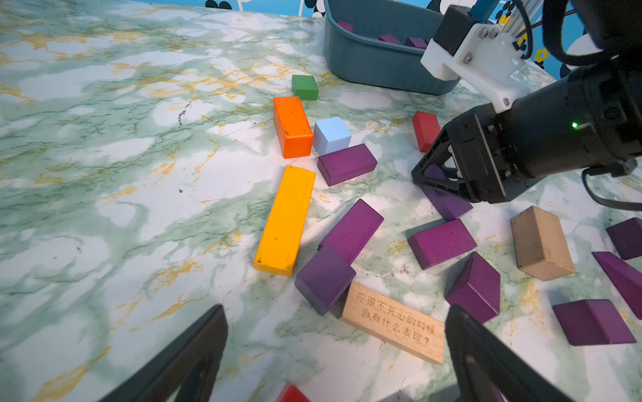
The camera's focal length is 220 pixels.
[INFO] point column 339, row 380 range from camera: 5.9 in
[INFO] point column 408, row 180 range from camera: 10.4 in
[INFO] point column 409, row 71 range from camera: 12.9 in
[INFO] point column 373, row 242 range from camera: 8.3 in
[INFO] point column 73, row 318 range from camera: 5.5 in
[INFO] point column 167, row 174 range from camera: 8.0 in
